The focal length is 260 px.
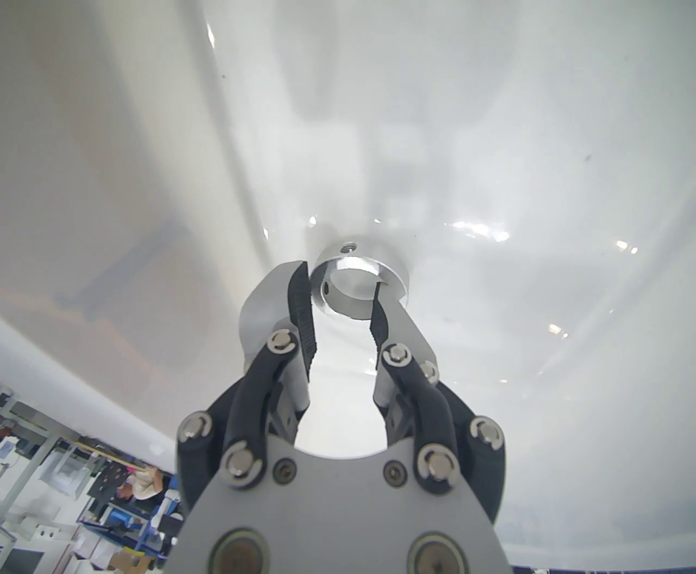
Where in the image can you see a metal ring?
(359, 274)

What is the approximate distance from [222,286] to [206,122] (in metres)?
0.100

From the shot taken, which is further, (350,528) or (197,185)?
(197,185)

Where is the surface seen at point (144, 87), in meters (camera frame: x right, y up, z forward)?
(-0.080, 0.083, 0.099)

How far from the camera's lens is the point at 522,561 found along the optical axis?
0.151 m

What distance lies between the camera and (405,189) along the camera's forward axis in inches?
4.17

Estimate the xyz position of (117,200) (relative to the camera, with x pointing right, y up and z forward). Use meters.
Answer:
(-0.094, 0.038, 0.105)

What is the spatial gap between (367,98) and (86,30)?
0.106 metres

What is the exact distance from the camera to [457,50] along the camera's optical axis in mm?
73

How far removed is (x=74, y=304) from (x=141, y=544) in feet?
15.094

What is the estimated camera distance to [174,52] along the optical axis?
0.290 feet

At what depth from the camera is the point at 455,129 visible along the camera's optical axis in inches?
3.45

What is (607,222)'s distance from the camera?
9.4 cm

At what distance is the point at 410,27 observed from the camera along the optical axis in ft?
0.236

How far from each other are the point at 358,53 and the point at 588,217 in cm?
10.3

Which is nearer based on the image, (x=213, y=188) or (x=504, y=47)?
(x=504, y=47)

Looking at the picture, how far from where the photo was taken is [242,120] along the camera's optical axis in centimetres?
10.1

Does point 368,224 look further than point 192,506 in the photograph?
Yes
